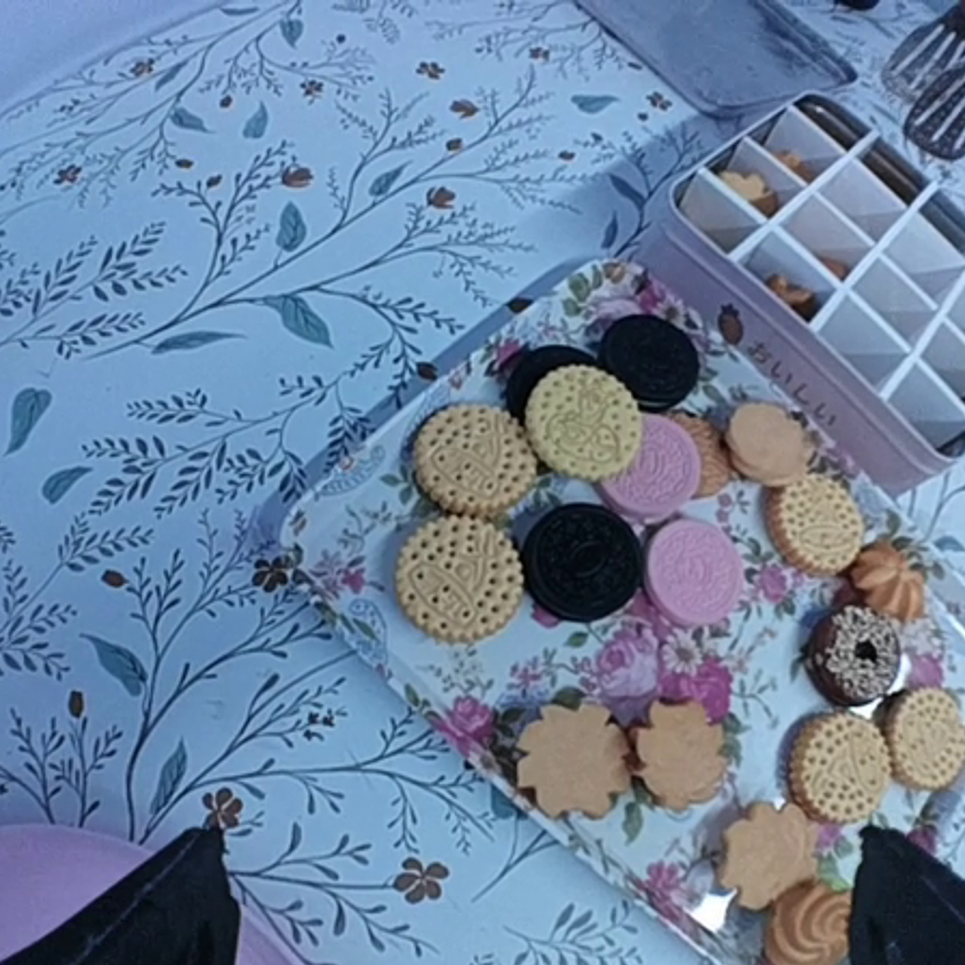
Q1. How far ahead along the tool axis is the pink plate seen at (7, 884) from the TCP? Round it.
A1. approximately 5cm

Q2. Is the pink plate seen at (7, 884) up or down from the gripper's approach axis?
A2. down

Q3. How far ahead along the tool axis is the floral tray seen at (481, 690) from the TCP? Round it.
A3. approximately 15cm

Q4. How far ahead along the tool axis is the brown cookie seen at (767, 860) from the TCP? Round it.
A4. approximately 11cm

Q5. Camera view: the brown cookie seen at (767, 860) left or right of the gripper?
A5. right

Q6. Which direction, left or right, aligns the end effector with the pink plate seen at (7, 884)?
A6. left

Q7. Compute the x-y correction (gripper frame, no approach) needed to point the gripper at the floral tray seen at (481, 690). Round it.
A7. left by 2cm; down by 9cm

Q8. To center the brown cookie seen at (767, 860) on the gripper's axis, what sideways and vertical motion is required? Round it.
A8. right by 9cm; down by 14cm

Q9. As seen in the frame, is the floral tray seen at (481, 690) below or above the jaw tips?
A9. above

